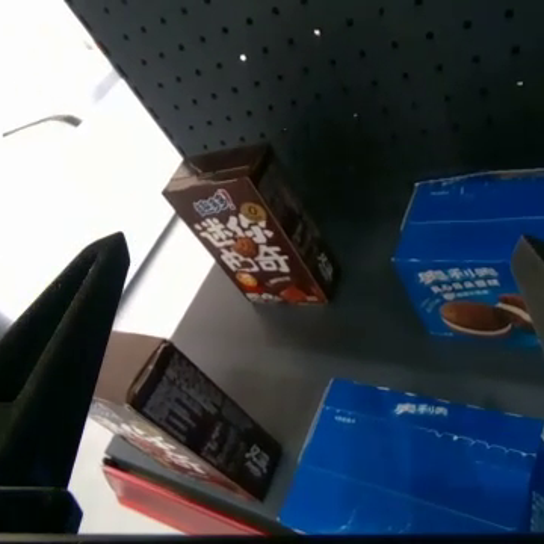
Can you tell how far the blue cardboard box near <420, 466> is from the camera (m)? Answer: about 0.220m
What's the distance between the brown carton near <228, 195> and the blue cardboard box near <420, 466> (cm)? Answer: about 23.2cm
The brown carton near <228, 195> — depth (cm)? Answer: about 36.8cm
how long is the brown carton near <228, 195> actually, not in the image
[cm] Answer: about 15.1cm
